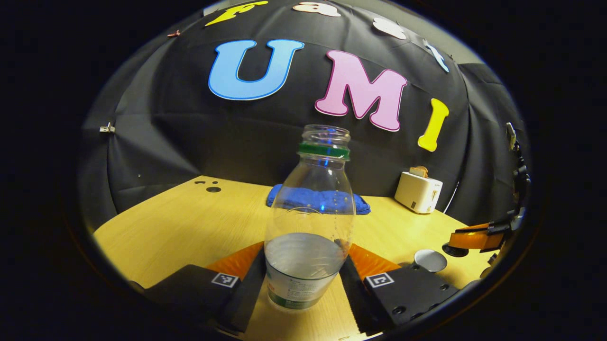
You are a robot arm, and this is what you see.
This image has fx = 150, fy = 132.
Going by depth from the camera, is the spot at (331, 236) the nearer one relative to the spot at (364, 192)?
Yes.
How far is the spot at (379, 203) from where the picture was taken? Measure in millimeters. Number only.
505
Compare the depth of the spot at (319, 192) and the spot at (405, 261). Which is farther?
spot at (405, 261)
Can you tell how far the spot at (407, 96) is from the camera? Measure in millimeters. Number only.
398
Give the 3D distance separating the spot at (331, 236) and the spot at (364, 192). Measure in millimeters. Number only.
524
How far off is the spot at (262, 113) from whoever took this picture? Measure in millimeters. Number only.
390
